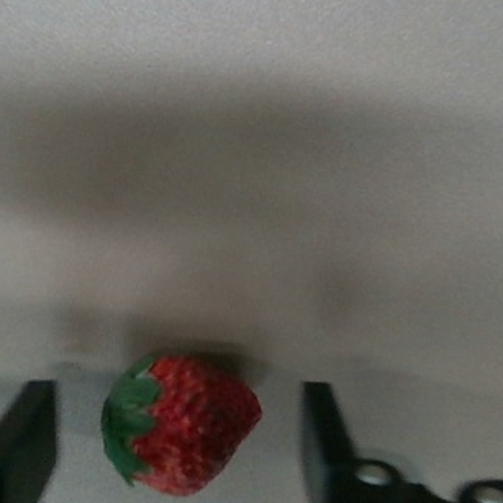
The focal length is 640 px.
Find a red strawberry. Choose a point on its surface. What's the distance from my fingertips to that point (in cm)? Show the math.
Where the fingertips would meet: pixel (178, 412), depth ≈ 16.4 cm
Red strawberry: pixel (177, 418), depth ≈ 13.6 cm
Ahead = object depth - fingertip depth = 13.6 - 16.4 = -2.8 cm
Right of the fingertips ≈ 0.2 cm
Down from the fingertips ≈ -0.9 cm
Distance = sqrt(ahead^2 + right^2 + down^2) = sqrt((-2.8)^2 + 0.2^2 + (-0.9)^2) = 2.9 cm
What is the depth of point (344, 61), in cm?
14.4
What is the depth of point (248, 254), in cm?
15.5
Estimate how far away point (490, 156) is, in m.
0.153
